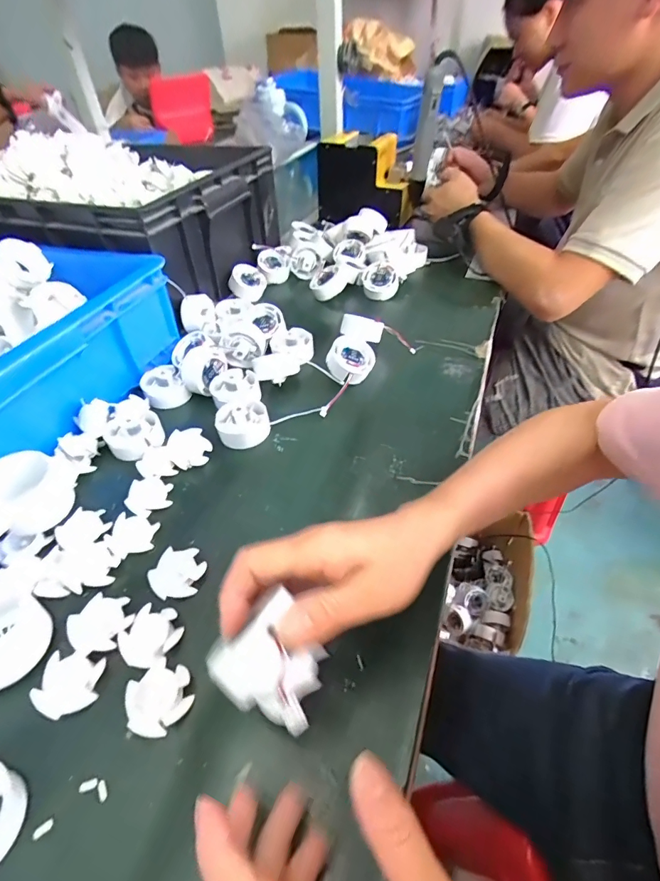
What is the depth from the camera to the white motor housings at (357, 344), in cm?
51.5
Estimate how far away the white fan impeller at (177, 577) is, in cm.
32.9
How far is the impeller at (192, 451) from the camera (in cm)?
41.9
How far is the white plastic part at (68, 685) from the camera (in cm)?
27.7
